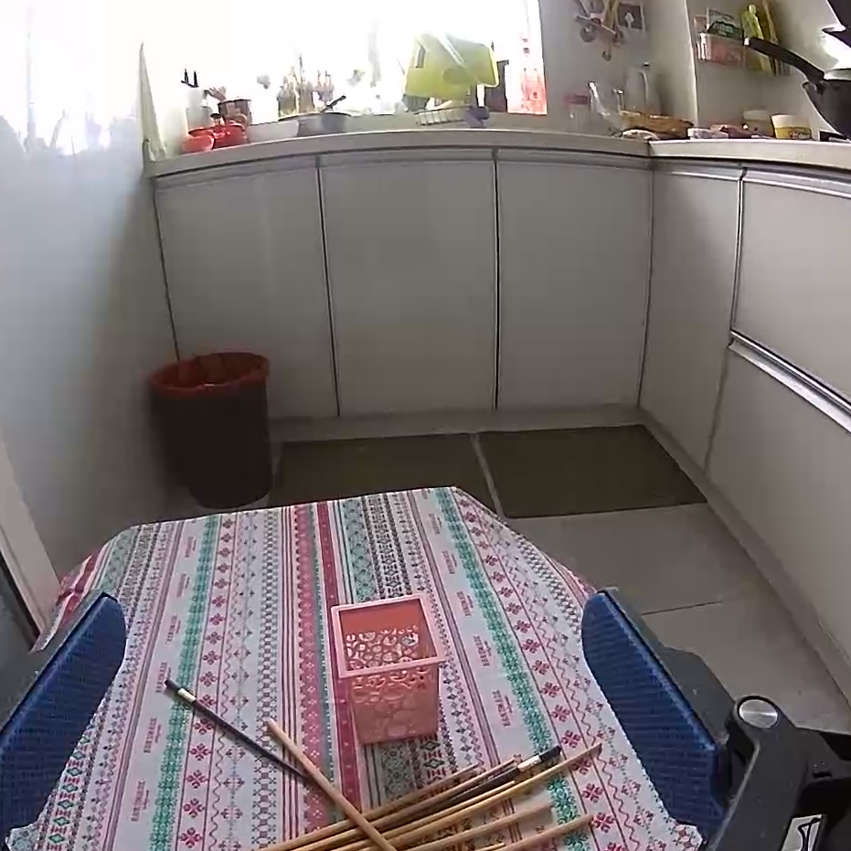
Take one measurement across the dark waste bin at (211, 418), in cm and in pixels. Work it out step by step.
Physical size ≈ 24.6 cm
Edge pixels: (159, 432), (268, 429)
Size in pixels = √((268 - 159)² + (432 - 429)²) = 109 px
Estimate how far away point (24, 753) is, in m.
0.07
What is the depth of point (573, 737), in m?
0.40
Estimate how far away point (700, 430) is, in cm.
104.7
